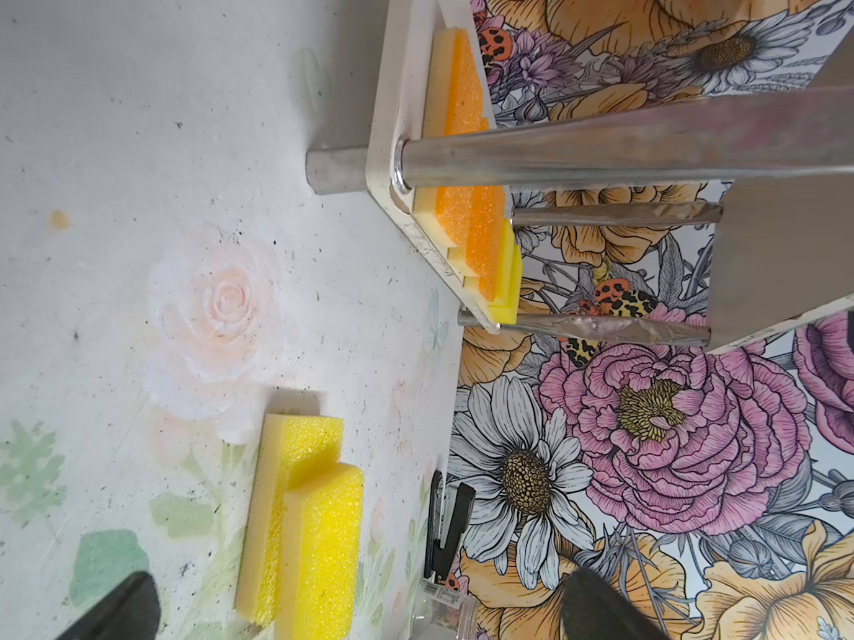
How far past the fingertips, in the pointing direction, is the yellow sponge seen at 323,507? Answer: 12.4cm
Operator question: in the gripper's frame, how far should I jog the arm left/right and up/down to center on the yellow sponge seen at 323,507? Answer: Left 2.6cm, down 9.9cm
